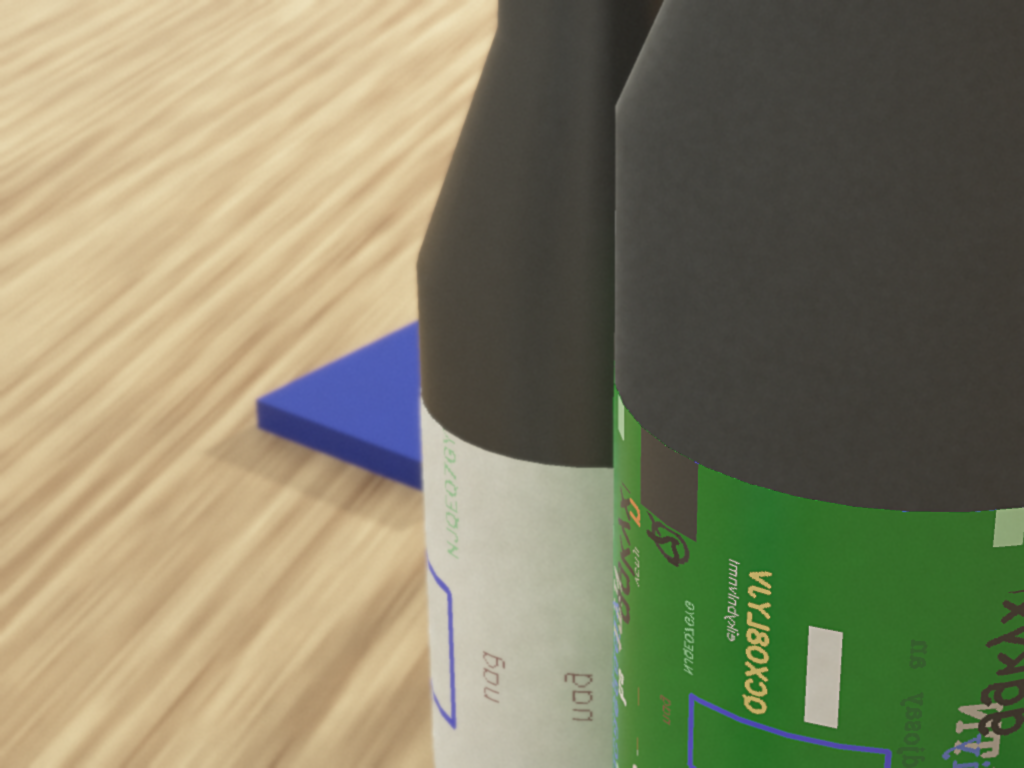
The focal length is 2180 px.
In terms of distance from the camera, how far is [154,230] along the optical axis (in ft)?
2.454

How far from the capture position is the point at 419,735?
1.560 feet

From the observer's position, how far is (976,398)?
24.8 cm

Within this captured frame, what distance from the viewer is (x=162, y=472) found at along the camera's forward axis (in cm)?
58.8

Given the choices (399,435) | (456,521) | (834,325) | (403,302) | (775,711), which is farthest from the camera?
(403,302)

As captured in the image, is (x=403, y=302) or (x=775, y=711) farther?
(x=403, y=302)

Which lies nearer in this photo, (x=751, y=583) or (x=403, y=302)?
(x=751, y=583)

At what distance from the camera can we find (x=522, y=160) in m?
0.332

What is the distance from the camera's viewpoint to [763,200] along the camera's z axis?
0.246 m

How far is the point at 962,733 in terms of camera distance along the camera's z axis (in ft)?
0.880

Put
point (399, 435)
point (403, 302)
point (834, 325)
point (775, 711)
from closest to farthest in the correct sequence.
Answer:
point (834, 325), point (775, 711), point (399, 435), point (403, 302)

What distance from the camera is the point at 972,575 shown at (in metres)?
0.258

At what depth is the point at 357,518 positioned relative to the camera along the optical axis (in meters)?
0.563

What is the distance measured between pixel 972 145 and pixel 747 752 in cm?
8.5

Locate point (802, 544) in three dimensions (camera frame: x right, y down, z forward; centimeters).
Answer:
(3.5, 1.9, 26.1)

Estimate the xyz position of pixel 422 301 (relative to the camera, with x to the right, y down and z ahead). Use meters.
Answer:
(-0.014, -0.013, 0.352)

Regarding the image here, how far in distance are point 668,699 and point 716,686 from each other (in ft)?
0.035

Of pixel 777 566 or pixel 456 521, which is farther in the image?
pixel 456 521

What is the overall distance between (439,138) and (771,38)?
1.929ft

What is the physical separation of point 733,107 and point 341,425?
0.352 meters

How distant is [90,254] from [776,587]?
1.640 ft

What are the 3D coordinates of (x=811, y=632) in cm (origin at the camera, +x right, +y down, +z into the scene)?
(3.6, 3.0, 26.6)

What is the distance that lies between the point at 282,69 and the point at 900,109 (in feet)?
2.272
